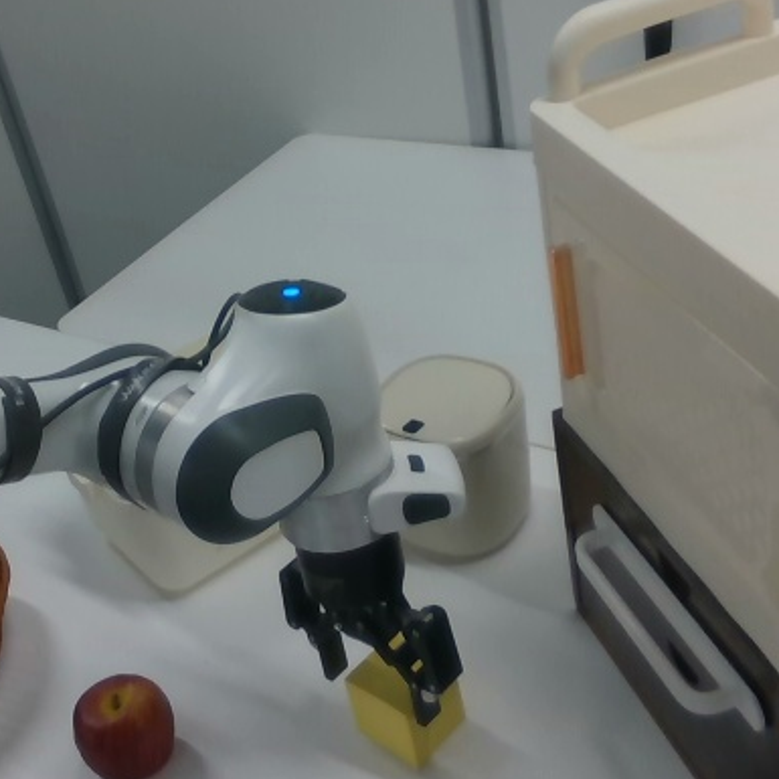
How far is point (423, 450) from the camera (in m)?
0.85
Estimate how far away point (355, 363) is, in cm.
77.5
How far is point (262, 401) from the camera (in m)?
0.74
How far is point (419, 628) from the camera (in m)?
0.84
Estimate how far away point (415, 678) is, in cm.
87.5
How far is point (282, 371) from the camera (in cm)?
74.8
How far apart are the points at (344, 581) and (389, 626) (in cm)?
5.4
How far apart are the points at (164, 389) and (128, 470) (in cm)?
5.5
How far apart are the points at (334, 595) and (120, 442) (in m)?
0.20
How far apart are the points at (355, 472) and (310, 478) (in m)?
0.06
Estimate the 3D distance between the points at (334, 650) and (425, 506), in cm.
19.6
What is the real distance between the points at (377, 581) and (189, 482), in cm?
19.4
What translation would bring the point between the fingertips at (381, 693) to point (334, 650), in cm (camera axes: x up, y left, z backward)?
2.8, 3.4, -2.1
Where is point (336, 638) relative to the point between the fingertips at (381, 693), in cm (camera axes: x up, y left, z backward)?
3.7, 3.3, -1.9
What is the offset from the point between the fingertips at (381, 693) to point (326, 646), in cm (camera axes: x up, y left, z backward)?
3.3, 4.1, -1.2
